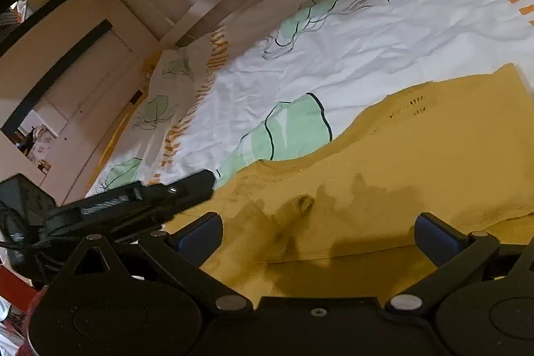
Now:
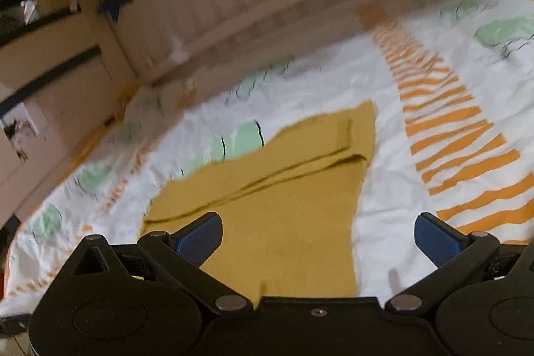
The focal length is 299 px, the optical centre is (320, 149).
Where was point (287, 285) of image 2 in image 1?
out of view
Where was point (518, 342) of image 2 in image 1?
on the gripper
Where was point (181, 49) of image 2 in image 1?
[202, 0]
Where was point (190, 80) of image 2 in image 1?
[219, 32]
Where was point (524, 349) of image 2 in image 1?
on the gripper
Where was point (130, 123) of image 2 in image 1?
[156, 98]
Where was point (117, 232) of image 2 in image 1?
hidden
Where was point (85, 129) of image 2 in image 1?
[110, 114]
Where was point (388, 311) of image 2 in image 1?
on the gripper
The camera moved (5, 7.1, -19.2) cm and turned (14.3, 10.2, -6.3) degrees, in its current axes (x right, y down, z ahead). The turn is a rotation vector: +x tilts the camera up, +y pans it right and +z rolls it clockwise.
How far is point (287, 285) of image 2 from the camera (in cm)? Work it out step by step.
Match in image 1: out of view, so can't triangulate
Depth ≈ 22.1 cm
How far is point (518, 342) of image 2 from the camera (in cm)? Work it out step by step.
Match in image 1: it moves with the camera, so can't triangulate
Depth ≈ 3.8 cm
